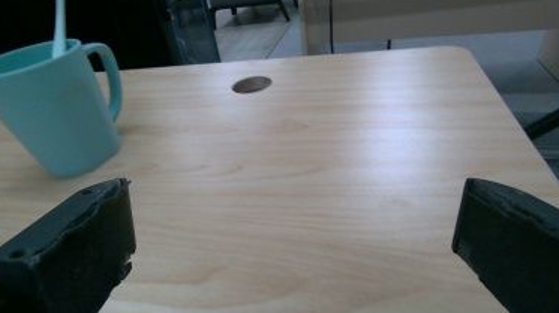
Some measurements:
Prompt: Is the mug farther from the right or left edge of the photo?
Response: Right.

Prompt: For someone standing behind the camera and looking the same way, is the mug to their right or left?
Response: Left.

